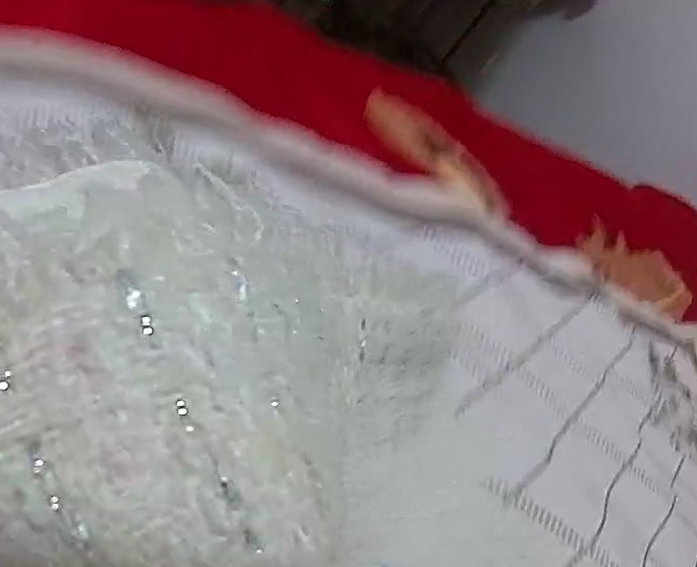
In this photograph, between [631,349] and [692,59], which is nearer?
[631,349]

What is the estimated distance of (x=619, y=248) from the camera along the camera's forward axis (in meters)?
0.698

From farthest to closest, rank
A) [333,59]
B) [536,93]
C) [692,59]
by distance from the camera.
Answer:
[536,93] > [692,59] > [333,59]

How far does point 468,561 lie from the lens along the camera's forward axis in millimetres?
289

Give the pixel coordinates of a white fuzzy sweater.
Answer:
(91, 434)

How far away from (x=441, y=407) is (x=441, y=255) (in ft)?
0.449

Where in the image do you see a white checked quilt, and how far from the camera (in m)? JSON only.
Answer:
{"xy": [559, 373], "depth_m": 0.465}

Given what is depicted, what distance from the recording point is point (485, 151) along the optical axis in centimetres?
61.3

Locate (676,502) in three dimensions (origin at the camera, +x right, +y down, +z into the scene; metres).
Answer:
(0.297, 0.173, 0.476)

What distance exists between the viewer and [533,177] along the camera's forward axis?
2.141ft

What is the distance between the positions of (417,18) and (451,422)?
1.714 m

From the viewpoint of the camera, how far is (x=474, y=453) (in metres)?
0.346

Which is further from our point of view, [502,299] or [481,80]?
[481,80]

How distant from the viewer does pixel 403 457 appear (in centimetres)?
31.0

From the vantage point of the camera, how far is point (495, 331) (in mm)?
441

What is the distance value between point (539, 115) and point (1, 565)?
1.705 meters

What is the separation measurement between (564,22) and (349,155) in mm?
1374

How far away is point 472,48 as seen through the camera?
1.754 meters

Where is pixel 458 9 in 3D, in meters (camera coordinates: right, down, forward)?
(0.337, -0.799, 1.682)
